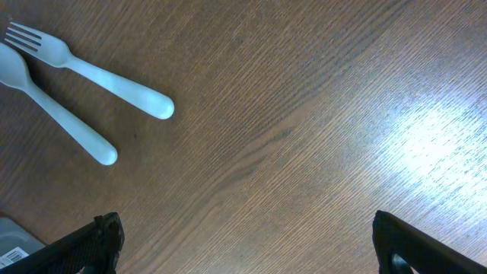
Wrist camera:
Looking through the wrist camera, on which side of the gripper would you find the pale plastic spoon at [16, 79]: right or left?

Left.

If the camera wanted to lean toward the fork at [49, 49], which way would it lean, left or right?

Left.

